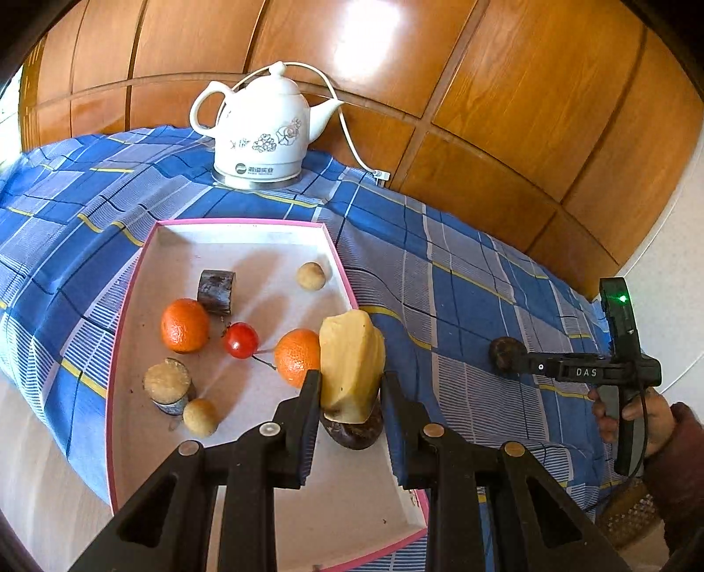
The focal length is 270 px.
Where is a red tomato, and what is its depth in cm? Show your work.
Position in the image: (240, 339)
Opposite edges: (238, 321), (243, 359)
Apparent size = sqrt((243 - 238)**2 + (359 - 321)**2) = 38 px
True size ~ 2.7 cm
Distance = focal length * true size / apparent size = 270 * 2.7 / 38 = 19.2 cm
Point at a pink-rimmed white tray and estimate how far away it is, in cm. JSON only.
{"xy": [246, 222], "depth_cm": 25.4}
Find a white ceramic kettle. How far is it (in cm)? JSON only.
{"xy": [264, 132], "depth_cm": 29.5}
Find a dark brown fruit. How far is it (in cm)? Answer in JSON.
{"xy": [354, 433], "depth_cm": 15.5}
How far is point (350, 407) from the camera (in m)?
0.111
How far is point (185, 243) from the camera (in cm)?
24.1
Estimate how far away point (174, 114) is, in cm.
42.8
